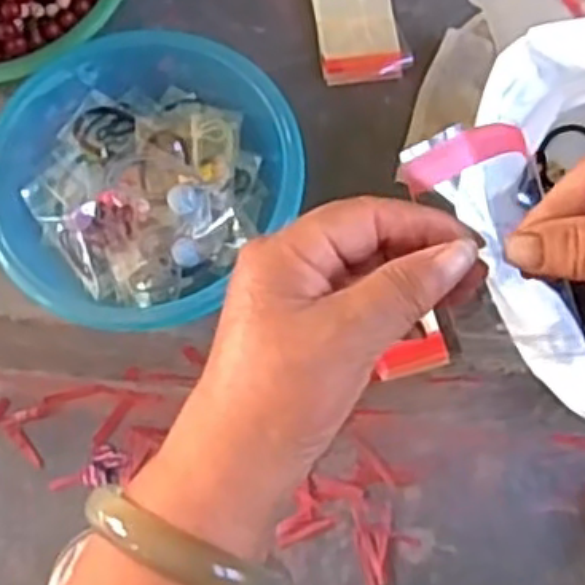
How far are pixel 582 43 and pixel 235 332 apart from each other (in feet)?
1.373

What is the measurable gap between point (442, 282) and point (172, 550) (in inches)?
4.90

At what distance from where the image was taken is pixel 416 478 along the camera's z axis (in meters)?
0.833

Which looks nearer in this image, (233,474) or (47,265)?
(233,474)

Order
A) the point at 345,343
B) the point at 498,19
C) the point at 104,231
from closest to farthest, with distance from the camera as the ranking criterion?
the point at 345,343 < the point at 104,231 < the point at 498,19

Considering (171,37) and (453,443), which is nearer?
(171,37)

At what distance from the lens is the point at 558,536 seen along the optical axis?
2.656 ft

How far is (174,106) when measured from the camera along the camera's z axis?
71.2 centimetres

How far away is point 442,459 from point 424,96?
1.077 ft

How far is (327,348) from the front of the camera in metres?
0.294

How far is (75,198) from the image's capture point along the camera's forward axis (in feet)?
2.277

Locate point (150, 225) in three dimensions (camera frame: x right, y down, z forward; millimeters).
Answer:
(-102, -49, 662)

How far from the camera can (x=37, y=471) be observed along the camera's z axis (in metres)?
0.858

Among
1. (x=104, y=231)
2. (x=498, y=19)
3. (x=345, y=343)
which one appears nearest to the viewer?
(x=345, y=343)

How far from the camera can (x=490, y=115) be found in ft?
1.966

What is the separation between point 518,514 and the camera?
2.689 feet

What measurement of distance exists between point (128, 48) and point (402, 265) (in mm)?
480

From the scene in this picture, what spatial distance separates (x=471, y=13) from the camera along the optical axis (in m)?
0.763

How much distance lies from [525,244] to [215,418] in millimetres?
122

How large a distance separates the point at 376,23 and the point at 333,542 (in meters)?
0.452

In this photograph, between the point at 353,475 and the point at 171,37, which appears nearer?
the point at 171,37

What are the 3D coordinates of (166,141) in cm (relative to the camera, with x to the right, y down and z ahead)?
(-9.4, -11.4, 68.9)

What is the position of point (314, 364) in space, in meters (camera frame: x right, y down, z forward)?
(0.007, 0.023, 0.293)
